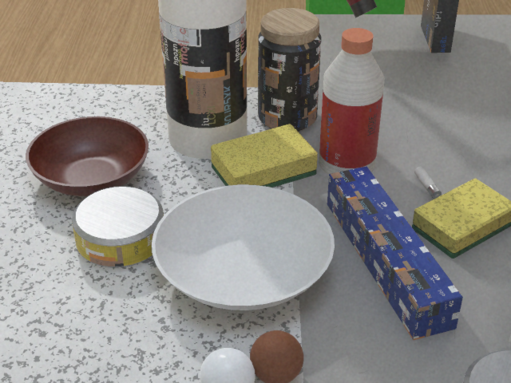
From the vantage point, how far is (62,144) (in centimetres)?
91.7

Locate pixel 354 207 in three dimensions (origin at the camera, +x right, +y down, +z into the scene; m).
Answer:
(0.092, 0.014, 0.796)

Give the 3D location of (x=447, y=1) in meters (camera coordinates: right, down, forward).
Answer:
(0.239, -0.237, 1.065)

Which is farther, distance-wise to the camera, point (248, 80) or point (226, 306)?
point (248, 80)

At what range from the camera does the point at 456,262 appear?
79.5 centimetres

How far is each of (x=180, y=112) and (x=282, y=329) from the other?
0.282 m

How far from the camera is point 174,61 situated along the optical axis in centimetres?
86.3

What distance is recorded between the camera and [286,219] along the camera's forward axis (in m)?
0.814

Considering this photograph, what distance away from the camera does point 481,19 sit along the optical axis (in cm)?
118.5

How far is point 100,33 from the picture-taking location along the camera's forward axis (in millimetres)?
2552

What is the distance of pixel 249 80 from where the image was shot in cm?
233.7

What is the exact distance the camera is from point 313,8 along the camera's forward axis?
206.6 centimetres

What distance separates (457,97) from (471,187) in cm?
21.3

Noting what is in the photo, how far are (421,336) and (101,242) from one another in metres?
0.292

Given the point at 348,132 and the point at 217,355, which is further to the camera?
the point at 348,132

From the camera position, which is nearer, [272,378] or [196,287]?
[272,378]

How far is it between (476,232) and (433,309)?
128mm
